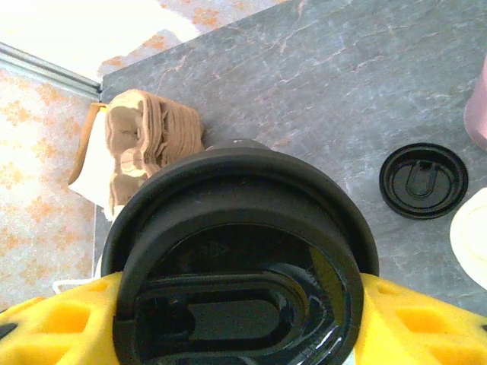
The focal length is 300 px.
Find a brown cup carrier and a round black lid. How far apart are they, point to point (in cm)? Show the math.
Brown cup carrier: at (154, 131), depth ≈ 43.4 cm
Round black lid: at (423, 180), depth ≈ 35.3 cm
Gap in the image plane ≈ 35.3 cm
Depth gap = 43.4 − 35.3 = 8.1 cm
Distance = √(gap in the image plane² + depth gap²) = √(35.3² + 8.1²) = 36.2 cm
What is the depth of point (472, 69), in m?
0.365
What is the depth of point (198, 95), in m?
0.593
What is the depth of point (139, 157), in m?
0.445
